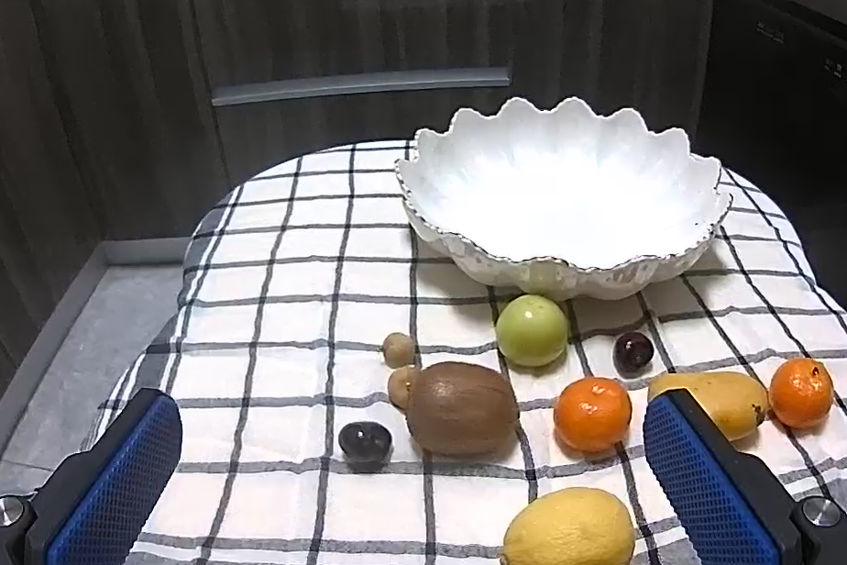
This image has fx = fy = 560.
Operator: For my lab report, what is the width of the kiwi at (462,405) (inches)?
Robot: 2.4
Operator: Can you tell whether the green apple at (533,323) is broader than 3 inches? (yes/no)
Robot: No.
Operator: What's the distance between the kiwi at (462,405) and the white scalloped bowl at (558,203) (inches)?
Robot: 11.6
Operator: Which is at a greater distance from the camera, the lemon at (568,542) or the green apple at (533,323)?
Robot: green apple
